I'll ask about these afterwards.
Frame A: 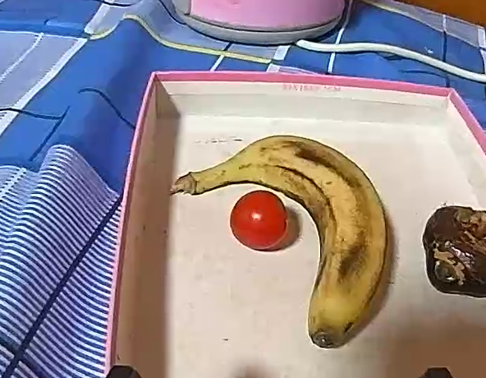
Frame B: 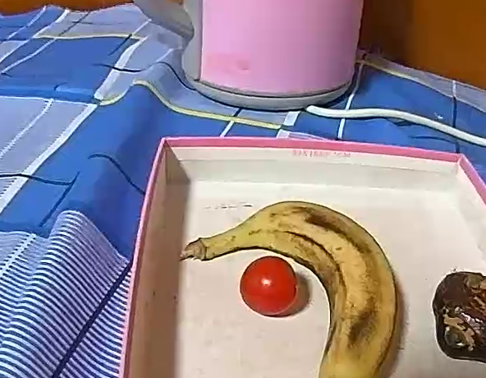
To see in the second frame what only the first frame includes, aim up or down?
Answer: down
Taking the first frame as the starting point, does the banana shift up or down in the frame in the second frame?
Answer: down
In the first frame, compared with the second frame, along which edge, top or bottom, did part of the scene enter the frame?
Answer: bottom
